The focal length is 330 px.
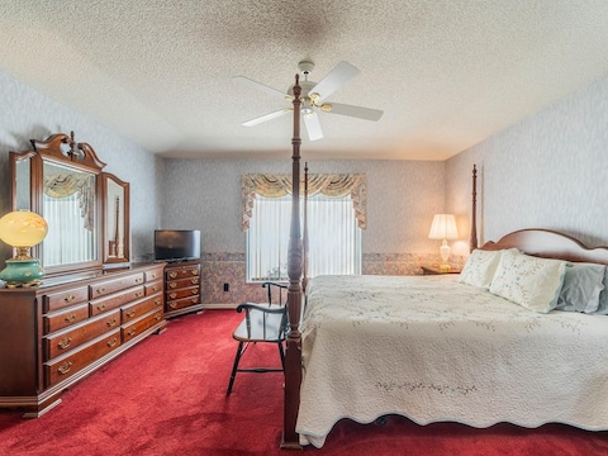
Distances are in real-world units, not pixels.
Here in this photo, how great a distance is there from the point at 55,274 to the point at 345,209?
144 inches

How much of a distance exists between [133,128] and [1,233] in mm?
2033

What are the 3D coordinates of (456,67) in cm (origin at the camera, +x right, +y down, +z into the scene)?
(114, -120, 247)

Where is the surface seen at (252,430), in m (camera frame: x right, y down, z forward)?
(-0.31, 1.24, 2.04)

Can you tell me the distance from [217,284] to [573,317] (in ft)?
14.3

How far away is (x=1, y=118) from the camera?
255 cm

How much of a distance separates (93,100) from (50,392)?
2.47 m

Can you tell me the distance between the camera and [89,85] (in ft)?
9.55

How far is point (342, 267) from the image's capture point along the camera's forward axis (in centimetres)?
523

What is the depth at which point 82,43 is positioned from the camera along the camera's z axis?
7.40 feet

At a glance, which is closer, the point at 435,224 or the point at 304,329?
the point at 304,329

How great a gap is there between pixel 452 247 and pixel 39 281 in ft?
15.3

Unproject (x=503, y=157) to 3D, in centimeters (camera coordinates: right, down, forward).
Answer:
(222, -78, 365)

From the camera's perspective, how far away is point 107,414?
2.24 metres

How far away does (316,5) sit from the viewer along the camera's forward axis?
1829mm

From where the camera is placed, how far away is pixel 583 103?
261 centimetres

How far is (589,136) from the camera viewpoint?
2546 millimetres

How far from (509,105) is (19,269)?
4.19 meters

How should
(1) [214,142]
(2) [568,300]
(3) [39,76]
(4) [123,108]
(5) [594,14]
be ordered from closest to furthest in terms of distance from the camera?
(5) [594,14]
(2) [568,300]
(3) [39,76]
(4) [123,108]
(1) [214,142]

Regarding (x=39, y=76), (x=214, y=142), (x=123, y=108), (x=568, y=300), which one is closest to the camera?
(x=568, y=300)

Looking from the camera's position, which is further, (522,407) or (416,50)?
(416,50)

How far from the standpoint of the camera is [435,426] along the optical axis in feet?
6.68

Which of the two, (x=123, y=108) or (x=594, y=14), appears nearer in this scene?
(x=594, y=14)
